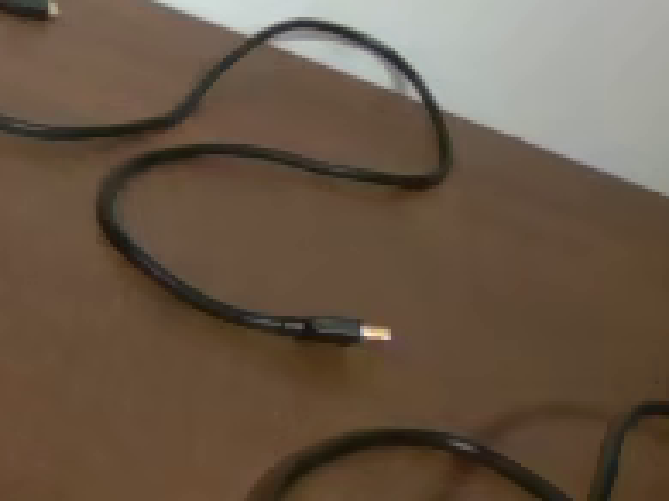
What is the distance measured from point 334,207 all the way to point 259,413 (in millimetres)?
150

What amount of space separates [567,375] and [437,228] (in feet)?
0.318

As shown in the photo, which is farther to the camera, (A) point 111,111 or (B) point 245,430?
(A) point 111,111

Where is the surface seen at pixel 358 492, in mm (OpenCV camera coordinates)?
(7, 76, 366)

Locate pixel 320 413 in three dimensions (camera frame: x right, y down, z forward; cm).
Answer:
(-0.5, 5.5, 39.0)

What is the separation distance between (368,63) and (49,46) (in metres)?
0.189

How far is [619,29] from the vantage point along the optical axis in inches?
24.19

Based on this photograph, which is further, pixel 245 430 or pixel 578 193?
pixel 578 193

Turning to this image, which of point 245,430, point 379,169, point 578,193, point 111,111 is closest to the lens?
point 245,430

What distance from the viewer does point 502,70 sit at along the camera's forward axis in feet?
2.068

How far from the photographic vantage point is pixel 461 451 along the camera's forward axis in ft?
1.312

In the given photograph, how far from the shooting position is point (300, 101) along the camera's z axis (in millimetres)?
581

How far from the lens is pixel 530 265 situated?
20.99 inches

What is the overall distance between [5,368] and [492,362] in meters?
0.199

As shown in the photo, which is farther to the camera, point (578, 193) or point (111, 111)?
point (578, 193)

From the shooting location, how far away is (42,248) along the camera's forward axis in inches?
15.80

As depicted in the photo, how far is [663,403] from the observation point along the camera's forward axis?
0.475m

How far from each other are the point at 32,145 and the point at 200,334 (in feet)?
0.389

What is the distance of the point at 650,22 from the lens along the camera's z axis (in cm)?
61.1

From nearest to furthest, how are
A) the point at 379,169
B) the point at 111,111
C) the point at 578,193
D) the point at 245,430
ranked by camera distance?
the point at 245,430 < the point at 111,111 < the point at 379,169 < the point at 578,193

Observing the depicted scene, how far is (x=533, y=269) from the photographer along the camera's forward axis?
53.1 cm

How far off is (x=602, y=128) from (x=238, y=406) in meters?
0.351

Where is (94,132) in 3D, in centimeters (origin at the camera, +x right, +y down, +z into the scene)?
(-10.4, -5.1, 47.5)
